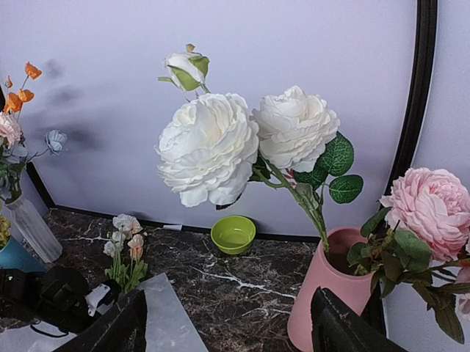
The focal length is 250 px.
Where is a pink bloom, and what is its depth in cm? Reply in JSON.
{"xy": [429, 201], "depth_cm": 12.0}
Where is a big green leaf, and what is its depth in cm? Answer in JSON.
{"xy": [345, 187], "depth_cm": 22.0}
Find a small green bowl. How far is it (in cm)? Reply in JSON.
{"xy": [232, 234], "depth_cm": 65.6}
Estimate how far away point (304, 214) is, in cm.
61.7
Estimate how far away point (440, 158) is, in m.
0.321
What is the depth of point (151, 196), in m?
0.700
